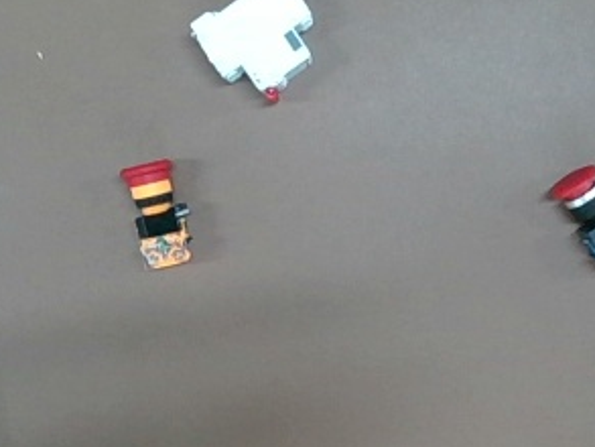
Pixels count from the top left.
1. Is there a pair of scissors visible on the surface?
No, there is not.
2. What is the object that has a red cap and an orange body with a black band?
It appears to be a mushroom-head push button switch.
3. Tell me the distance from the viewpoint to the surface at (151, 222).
Roughly 58.5 cm
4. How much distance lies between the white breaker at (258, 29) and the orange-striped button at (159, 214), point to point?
Roughly 14.9 cm
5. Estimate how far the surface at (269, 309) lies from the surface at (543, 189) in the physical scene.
Roughly 22.9 cm
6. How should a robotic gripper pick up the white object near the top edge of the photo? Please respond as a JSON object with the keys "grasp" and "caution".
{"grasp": "Close the jaws gently on opposite sides of the white casing.", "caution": "Avoid pressing on the small red part that protrudes from it."}
